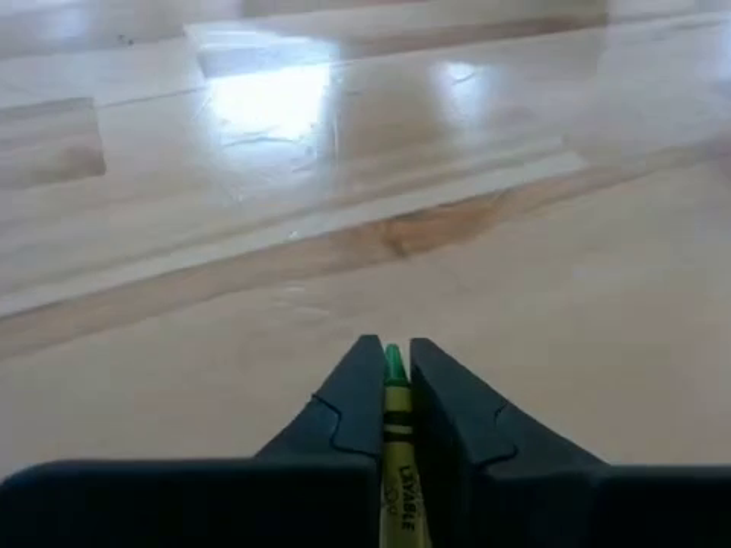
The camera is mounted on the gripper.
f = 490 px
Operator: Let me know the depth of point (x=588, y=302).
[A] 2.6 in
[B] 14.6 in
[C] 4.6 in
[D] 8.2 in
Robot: C
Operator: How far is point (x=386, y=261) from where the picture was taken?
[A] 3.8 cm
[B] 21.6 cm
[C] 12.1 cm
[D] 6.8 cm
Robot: C
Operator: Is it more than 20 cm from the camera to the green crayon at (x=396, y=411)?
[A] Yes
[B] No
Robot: B
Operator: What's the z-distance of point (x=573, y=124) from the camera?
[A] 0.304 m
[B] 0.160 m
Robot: B
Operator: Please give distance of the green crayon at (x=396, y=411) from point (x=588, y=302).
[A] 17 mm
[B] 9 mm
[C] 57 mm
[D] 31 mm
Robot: C
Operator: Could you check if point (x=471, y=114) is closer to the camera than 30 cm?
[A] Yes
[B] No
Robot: A
